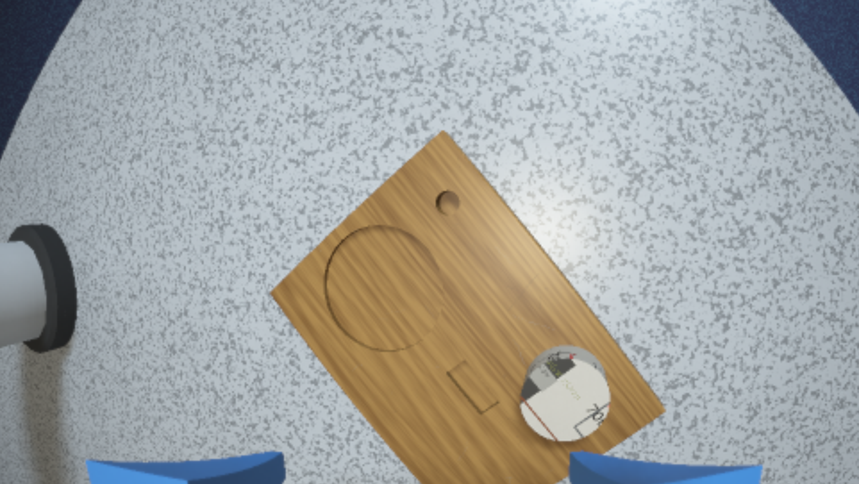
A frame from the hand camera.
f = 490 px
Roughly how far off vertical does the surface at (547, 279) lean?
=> 89°
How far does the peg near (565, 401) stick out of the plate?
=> 0.017 meters
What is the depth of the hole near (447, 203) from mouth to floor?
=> 0.007 meters
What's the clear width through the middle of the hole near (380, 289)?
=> 0.052 meters
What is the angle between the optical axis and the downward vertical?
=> 16°
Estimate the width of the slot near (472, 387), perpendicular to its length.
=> 0.010 meters
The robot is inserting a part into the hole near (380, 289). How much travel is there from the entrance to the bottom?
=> 0.003 meters
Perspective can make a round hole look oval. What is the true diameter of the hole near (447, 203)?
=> 0.009 meters
